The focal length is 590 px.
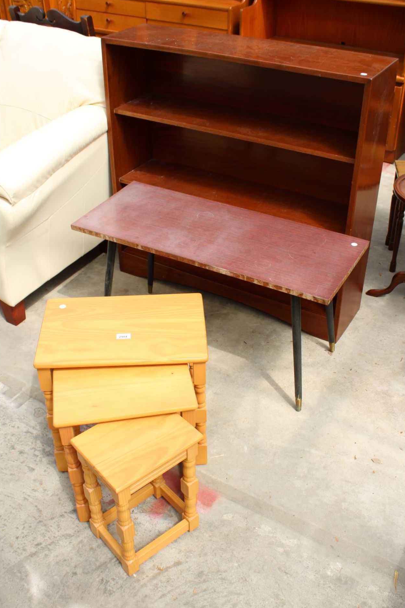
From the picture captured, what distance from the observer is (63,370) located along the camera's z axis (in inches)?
65.6

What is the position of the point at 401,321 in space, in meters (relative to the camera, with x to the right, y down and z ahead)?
(0.82, 0.07, 2.43)

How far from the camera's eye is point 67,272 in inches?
108

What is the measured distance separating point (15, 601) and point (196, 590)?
46cm

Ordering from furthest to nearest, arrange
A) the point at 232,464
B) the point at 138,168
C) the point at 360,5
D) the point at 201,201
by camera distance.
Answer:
the point at 360,5 > the point at 138,168 > the point at 201,201 > the point at 232,464

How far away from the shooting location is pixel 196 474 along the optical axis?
1821 mm

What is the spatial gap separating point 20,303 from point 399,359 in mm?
1512

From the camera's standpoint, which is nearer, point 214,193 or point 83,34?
point 214,193

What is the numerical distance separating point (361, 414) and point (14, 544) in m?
1.17

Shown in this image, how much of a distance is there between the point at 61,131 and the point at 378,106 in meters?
1.23

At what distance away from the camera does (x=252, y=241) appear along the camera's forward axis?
1.97 m

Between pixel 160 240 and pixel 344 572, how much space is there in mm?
1125

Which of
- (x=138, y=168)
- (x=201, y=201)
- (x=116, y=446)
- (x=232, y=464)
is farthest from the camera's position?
(x=138, y=168)

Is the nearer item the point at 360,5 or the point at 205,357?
the point at 205,357

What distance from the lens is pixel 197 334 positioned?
5.67ft

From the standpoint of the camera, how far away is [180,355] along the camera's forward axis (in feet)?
5.42

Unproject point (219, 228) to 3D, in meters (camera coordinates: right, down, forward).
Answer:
(0.06, -0.26, 2.04)

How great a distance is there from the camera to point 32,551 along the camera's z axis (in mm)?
1620

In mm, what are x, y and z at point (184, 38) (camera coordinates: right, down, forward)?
(-67, -976, 2183)

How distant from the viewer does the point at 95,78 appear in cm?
253

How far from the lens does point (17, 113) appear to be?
8.91ft

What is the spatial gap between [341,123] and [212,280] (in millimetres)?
817
